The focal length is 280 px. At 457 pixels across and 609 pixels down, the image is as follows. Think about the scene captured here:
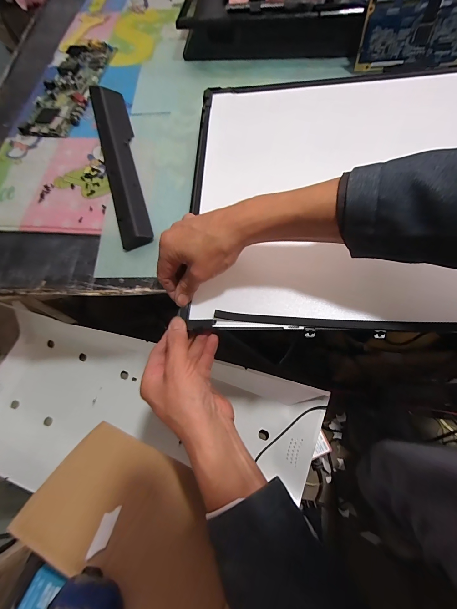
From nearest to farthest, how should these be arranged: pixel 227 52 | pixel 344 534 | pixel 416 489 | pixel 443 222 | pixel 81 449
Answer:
pixel 443 222 → pixel 416 489 → pixel 81 449 → pixel 344 534 → pixel 227 52

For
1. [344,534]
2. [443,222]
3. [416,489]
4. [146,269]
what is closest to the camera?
[443,222]

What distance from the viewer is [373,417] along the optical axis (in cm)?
51.7

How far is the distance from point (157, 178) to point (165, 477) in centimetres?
43.3

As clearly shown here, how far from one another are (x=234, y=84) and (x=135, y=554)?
2.393 ft

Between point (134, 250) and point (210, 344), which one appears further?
point (134, 250)

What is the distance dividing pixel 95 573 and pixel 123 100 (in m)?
0.714

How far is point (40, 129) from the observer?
52.2cm

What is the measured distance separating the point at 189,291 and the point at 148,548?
267mm

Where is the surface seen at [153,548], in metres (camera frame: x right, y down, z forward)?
(-0.075, 0.246, 0.286)

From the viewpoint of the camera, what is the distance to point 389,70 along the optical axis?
1.711ft

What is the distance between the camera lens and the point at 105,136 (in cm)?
50.2

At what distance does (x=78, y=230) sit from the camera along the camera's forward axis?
17.43 inches

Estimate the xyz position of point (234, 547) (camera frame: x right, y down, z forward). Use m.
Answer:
(0.005, 0.197, 0.230)

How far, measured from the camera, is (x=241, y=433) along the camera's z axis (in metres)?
0.564

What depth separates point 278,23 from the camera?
51.8 centimetres

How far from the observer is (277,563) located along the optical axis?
22.2 centimetres

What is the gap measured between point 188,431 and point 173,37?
2.605 feet

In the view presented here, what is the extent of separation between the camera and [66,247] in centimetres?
43.6

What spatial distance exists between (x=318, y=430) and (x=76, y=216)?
0.562 meters

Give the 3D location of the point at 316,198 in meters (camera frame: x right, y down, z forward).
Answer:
(0.076, -0.092, 0.246)

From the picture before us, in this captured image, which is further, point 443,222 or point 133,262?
point 133,262

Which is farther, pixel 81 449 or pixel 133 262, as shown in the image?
pixel 133 262
